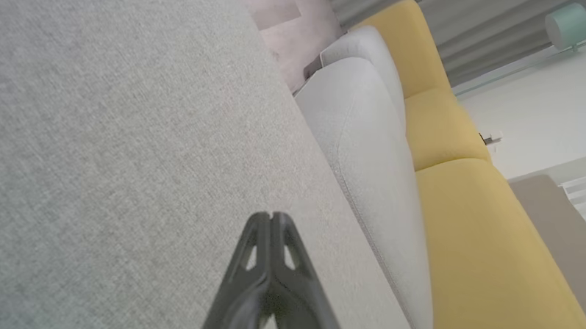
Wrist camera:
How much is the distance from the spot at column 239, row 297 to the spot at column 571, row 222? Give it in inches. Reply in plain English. 70.0 inches or so.
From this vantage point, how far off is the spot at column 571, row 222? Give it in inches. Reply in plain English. Close to 56.8 inches.
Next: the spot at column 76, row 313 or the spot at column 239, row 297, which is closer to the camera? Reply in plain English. The spot at column 239, row 297, by the look of it.
